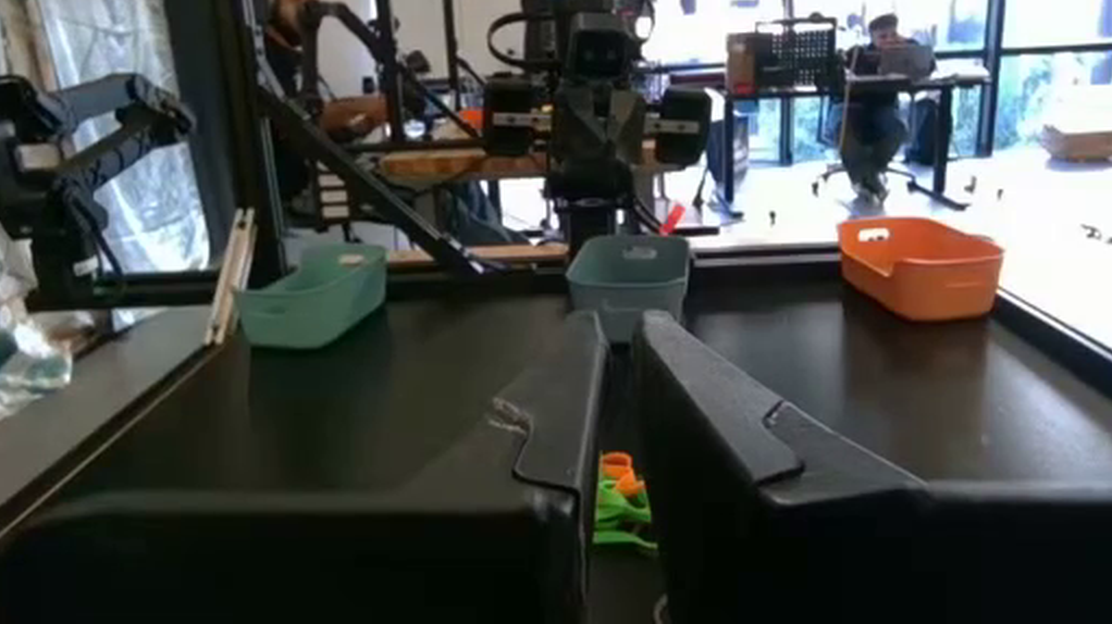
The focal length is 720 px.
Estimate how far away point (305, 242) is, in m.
0.811
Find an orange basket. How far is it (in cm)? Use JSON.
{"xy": [923, 266], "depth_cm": 60.6}
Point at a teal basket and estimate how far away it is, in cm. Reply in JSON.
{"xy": [310, 307], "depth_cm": 62.7}
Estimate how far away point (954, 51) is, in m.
3.811
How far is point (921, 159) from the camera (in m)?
3.746
